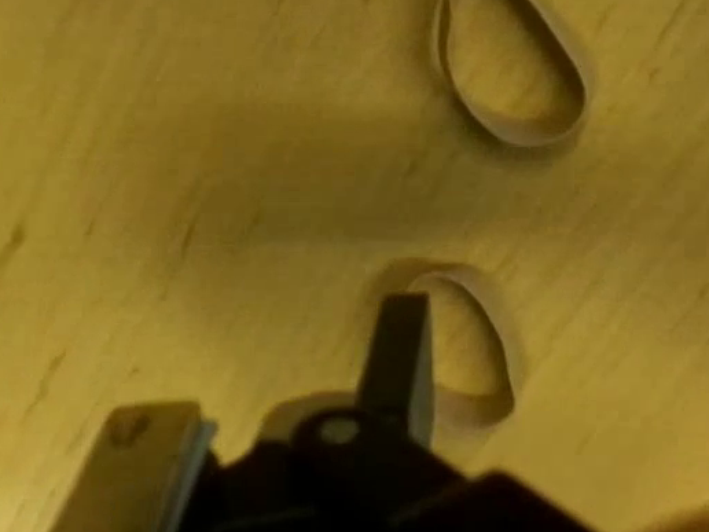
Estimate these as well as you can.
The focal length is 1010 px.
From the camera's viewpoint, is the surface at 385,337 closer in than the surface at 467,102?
yes
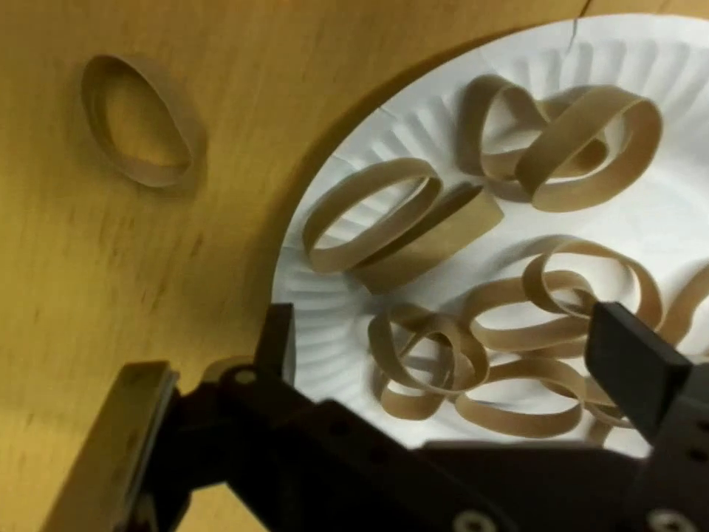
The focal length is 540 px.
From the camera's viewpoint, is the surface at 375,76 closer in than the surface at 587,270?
yes
